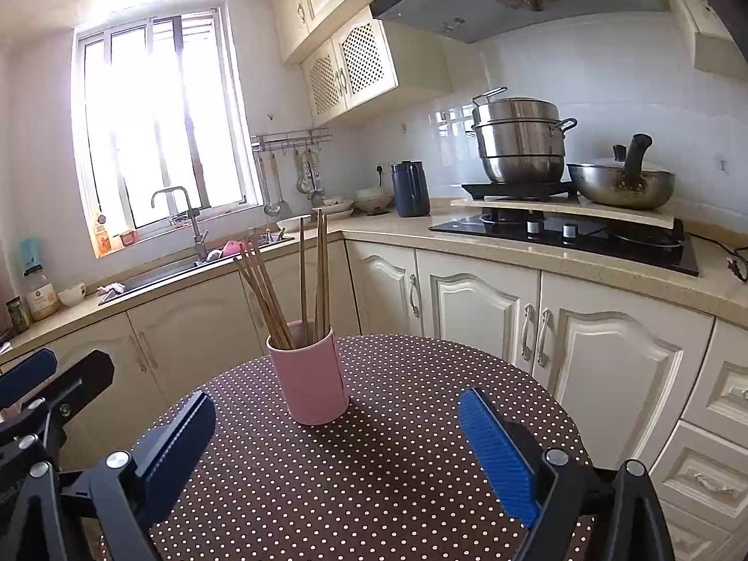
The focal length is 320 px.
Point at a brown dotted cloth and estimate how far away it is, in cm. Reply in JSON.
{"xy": [365, 534], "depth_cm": 22.6}
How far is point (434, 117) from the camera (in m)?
1.299
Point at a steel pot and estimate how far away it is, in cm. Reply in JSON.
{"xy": [594, 185], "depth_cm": 52.7}
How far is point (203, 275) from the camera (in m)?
1.028
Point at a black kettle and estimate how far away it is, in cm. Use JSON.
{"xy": [408, 173], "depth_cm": 119.6}
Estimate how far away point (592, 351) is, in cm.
50.4
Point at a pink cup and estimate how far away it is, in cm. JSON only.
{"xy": [311, 378], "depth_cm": 36.0}
